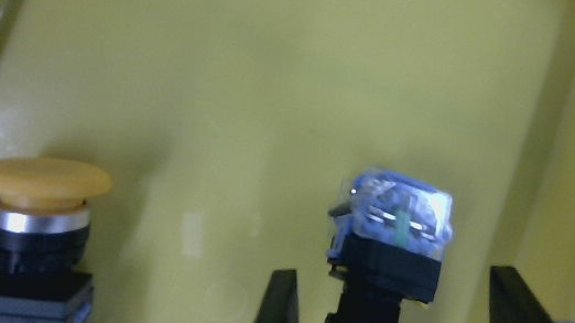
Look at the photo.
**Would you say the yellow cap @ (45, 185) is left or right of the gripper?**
Left

